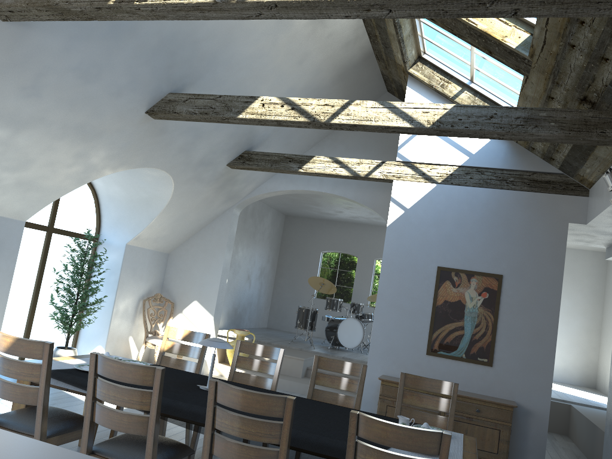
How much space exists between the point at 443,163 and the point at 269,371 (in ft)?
11.2

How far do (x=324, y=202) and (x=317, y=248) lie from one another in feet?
8.63

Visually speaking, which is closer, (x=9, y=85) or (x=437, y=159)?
(x=9, y=85)

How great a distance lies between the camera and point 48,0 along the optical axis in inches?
137

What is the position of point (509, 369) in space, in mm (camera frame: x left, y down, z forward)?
(-2275, 1560, 5924)

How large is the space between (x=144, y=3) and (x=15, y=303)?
488cm

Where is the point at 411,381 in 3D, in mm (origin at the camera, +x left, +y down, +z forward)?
(-863, 1245, 4337)

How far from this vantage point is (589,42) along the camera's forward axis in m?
3.64

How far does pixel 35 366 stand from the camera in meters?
3.06

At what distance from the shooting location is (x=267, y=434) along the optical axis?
2.61 m

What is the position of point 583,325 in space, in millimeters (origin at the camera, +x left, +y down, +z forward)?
(-6013, 2082, 11505)

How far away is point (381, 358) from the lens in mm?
6346

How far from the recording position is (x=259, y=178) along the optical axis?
328 inches

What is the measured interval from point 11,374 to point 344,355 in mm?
7324

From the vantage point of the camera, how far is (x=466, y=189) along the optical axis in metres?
6.38

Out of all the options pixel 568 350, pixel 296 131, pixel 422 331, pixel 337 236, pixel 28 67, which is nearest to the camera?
pixel 28 67

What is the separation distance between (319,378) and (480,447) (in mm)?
2254

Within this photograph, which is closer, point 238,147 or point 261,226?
point 238,147

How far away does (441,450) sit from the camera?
92.9 inches

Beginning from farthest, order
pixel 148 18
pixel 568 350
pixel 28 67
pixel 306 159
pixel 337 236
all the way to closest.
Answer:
pixel 337 236
pixel 568 350
pixel 306 159
pixel 28 67
pixel 148 18

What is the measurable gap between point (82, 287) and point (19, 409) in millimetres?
3722

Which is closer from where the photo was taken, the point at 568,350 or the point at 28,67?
the point at 28,67

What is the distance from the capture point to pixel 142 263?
8.18 m
